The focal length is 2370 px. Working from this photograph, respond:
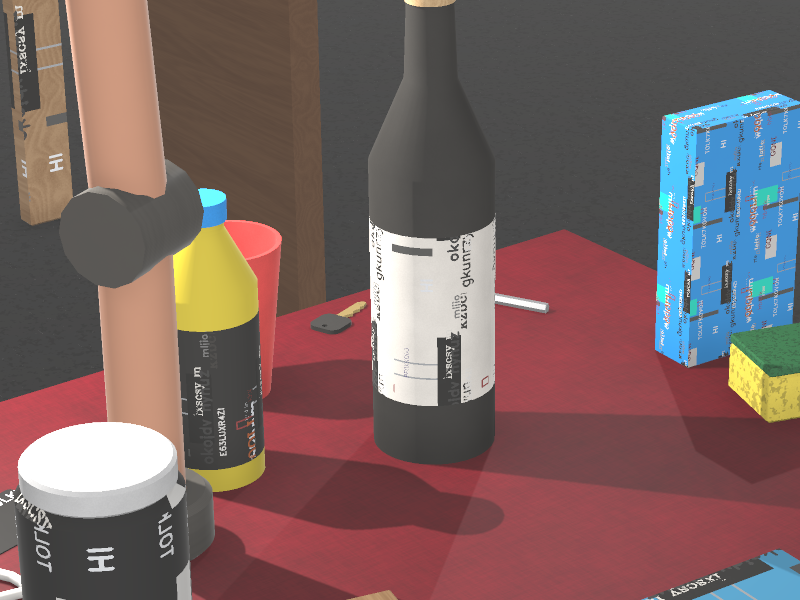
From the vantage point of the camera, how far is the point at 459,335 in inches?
56.03

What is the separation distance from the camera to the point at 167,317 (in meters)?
1.301

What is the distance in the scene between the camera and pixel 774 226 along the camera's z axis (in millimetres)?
1574

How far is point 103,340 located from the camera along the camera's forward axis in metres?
1.309

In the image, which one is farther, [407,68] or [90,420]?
[90,420]

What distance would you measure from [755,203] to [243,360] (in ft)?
1.229

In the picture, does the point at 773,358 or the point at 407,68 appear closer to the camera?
the point at 407,68

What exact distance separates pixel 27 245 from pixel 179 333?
268.9 cm

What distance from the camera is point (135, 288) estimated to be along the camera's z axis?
1.284 m

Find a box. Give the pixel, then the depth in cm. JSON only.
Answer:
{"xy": [726, 223], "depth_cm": 154.9}

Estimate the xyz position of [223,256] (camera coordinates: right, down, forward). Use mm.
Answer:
(-103, -25, 1383)

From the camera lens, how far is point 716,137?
151.8 centimetres

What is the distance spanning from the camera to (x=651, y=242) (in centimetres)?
399.8

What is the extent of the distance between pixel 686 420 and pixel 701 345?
0.085m

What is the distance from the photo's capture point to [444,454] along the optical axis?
1.452m

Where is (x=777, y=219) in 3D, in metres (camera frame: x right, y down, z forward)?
(0.251, -0.053, 1.574)

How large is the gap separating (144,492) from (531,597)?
0.248m

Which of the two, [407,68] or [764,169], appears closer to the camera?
[407,68]

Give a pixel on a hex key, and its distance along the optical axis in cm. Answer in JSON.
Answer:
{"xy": [521, 303], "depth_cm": 166.5}
